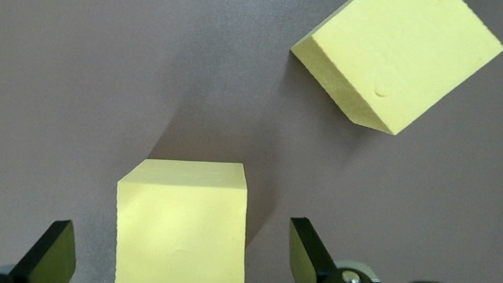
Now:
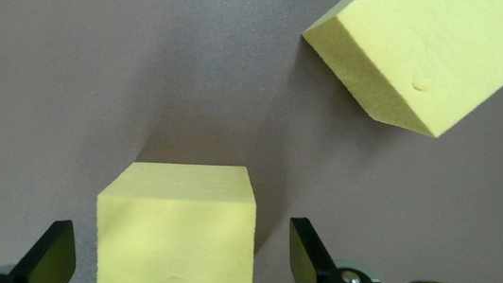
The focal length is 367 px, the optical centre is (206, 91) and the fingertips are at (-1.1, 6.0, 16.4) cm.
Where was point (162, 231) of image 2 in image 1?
[170, 210]
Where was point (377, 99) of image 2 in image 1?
[352, 104]
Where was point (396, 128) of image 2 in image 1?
[369, 129]
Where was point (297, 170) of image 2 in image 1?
[287, 167]
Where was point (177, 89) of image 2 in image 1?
[183, 96]
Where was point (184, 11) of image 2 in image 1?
[190, 29]
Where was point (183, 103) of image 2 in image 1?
[189, 108]
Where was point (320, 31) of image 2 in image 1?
[303, 47]
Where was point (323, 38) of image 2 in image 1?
[306, 53]
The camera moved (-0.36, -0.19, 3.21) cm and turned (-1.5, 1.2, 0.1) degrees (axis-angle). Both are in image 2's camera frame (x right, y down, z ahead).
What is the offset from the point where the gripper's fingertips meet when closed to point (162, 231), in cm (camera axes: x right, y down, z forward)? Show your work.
Same point in image 1: (170, 210)
Lens distortion: small
With the camera's turn undone = (170, 210) rotated by (1.5, -1.2, -0.1) degrees = (163, 200)
Parallax in y = 200 − 231 = -31 px
Pixels from centre = 200 − 91 = 109 px
Depth = (focal length × move down − pixels from centre × move ahead) / parallax = (367 × (-0.19) − 109 × 3.21) / (-31) = (-69.73 − 349.89) / (-31) = -419.62 / (-31) = 13.5 cm
Right of the camera = (x − centre x) × depth / focal length = (162 − 206) × 13.5 / 367 = -1.6 cm
Down from the camera = (y − centre y) × depth / focal length = (231 − 91) × 13.5 / 367 = 5.1 cm
Offset = (right, down, depth) − fingertips = (-1.6, 5.1, 13.5) − (-1.1, 6.0, 16.4) = (-0.5, -0.9, -2.9) cm
Between the fingers? maybe
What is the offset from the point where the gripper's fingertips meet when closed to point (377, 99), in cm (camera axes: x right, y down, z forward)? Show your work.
Same point in image 1: (352, 104)
Lens distortion: small
With the camera's turn undone = (352, 104) rotated by (1.5, -1.2, -0.1) degrees = (343, 94)
Parallax in x = 343 − 377 = -34 px
Pixels from centre = 343 − 206 = 137 px
Depth = (focal length × move right − pixels from centre × move ahead) / parallax = (367 × (-0.36) − 137 × 3.21) / (-34) = (-132.12 − 439.77) / (-34) = -571.89 / (-34) = 16.8 cm
Right of the camera = (x − centre x) × depth / focal length = (377 − 206) × 16.8 / 367 = 7.8 cm
Down from the camera = (y − centre y) × depth / focal length = (99 − 91) × 16.8 / 367 = 0.4 cm
Offset = (right, down, depth) − fingertips = (7.8, 0.4, 16.8) − (-1.1, 6.0, 16.4) = (8.9, -5.6, 0.4) cm
Between the fingers? no
